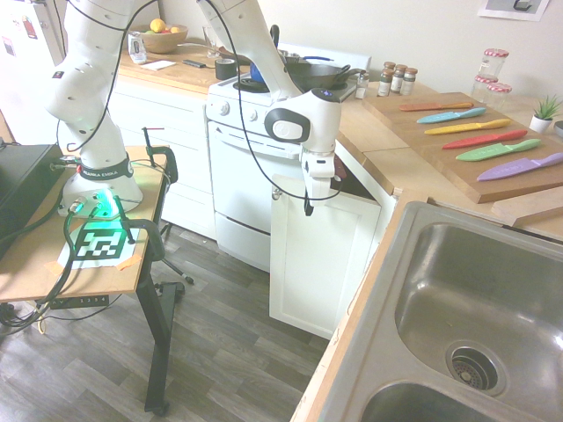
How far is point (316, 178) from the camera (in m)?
0.826
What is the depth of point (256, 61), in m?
0.815
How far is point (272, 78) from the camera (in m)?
0.847
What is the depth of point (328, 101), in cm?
76.0
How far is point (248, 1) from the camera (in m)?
0.662
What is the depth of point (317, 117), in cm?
77.8
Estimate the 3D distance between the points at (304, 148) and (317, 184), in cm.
9.5
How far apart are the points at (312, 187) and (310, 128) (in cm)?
13.7
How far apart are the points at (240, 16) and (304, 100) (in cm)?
21.3
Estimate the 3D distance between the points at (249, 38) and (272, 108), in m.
0.154
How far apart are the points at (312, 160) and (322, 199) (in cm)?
9.7
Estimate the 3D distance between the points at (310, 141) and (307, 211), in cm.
22.7
